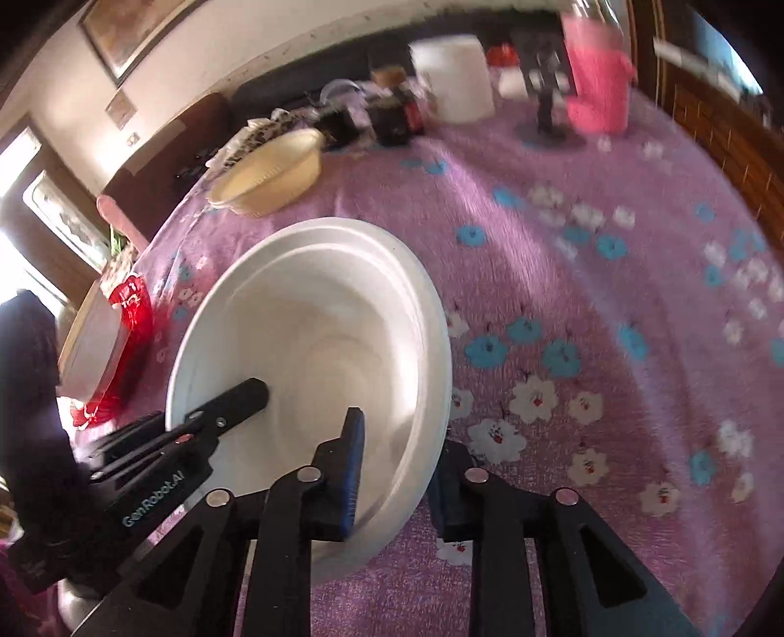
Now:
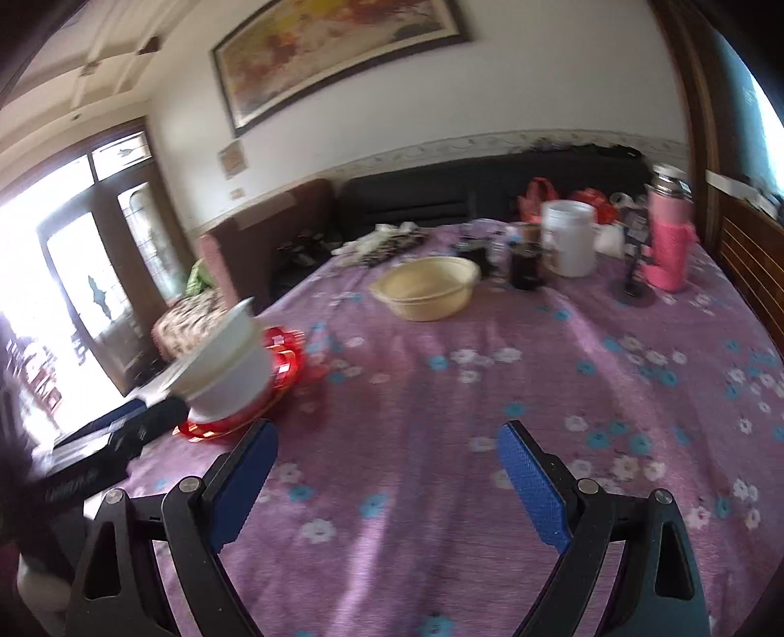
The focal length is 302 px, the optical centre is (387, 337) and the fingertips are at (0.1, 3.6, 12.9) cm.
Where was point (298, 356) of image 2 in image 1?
[140, 305]
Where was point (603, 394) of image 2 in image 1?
[497, 275]
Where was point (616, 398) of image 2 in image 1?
[518, 279]
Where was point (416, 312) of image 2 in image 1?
[253, 206]
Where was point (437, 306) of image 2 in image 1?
[272, 193]
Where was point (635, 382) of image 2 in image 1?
[551, 254]
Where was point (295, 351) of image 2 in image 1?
[136, 300]
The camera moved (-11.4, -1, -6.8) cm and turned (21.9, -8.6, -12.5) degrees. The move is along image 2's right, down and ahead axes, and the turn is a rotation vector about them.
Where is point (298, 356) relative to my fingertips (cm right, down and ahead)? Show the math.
In image 1: (140, 305)
Lens distortion: too large to triangulate
Depth ≈ 34.3 cm
Right of the camera ≈ -10.5 cm
Down from the camera ≈ 2.2 cm
From the fingertips = (right, down, depth) − fingertips = (-10.5, 2.2, 34.3) − (0.1, 3.6, 12.9) = (-10.6, -1.4, 21.4) cm
Between the fingers? no
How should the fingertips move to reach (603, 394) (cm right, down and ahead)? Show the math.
In image 1: (497, 275)
Lens distortion: too large to triangulate
Depth ≈ 23.2 cm
Right of the camera ≈ 20.8 cm
Down from the camera ≈ 5.5 cm
From the fingertips = (right, down, depth) − fingertips = (20.8, 5.5, 23.2) − (0.1, 3.6, 12.9) = (20.7, 1.9, 10.3) cm
Between the fingers? no
